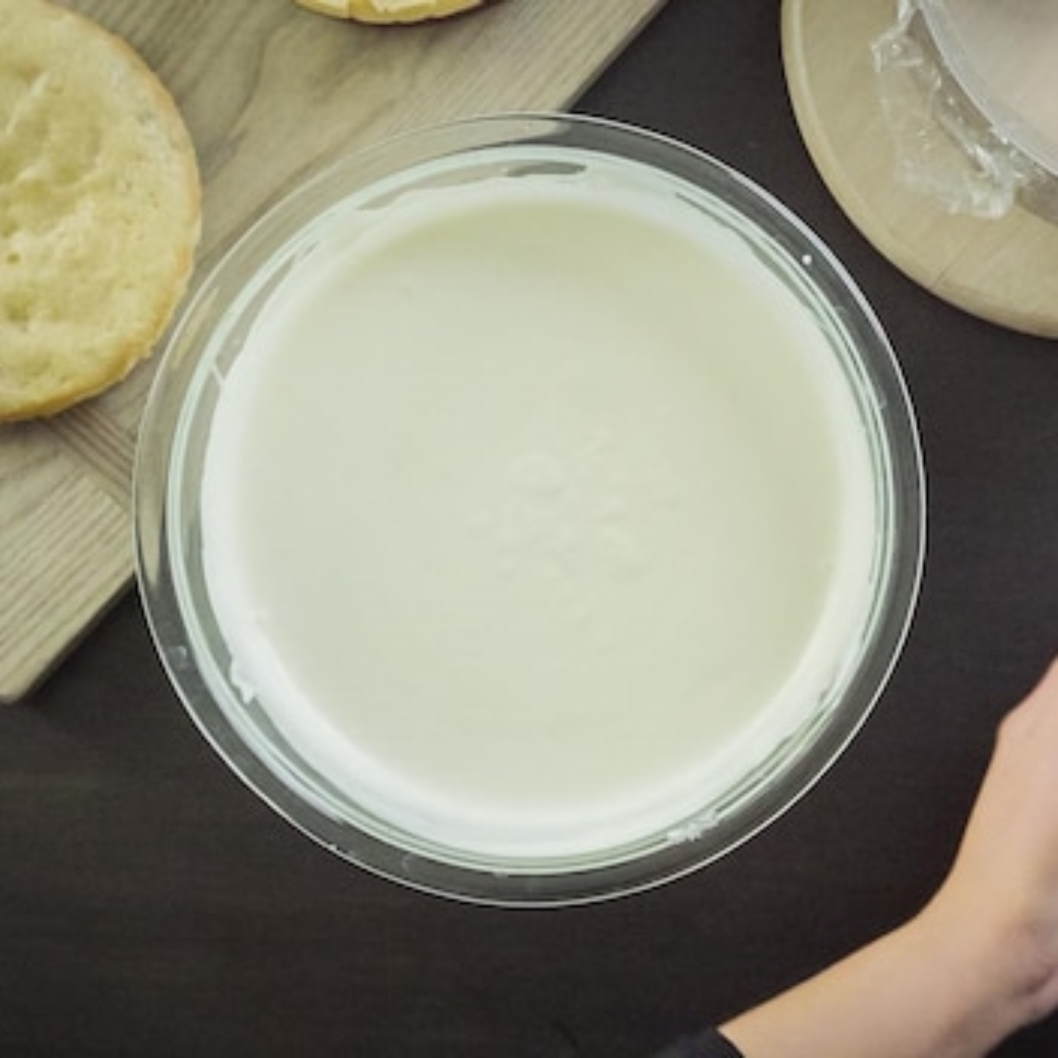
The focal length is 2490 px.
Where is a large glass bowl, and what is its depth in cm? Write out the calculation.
Location: (293, 710)
Endpoints: (184, 698), (876, 320)
Size in the image = √((876 − 184)² + (698 − 320)²) = 789 px
Actual size ≈ 26.0 cm
Depth = focal length × actual size ÷ size in the image = 2490 × 26.0 ÷ 789 = 82.1 cm
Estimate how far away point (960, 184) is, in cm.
82.8
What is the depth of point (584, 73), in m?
0.83
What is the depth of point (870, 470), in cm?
82.5
